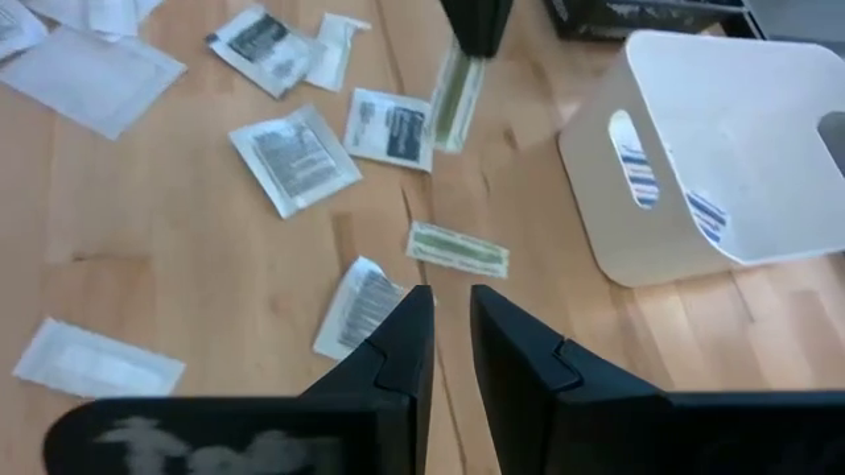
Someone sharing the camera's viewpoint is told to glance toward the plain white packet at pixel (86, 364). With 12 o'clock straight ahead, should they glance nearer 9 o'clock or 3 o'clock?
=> 9 o'clock
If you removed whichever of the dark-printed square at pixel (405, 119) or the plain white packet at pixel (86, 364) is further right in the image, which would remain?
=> the plain white packet
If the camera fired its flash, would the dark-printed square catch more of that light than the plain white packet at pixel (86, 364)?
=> no
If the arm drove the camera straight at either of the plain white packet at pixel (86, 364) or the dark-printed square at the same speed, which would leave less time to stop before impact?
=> the plain white packet
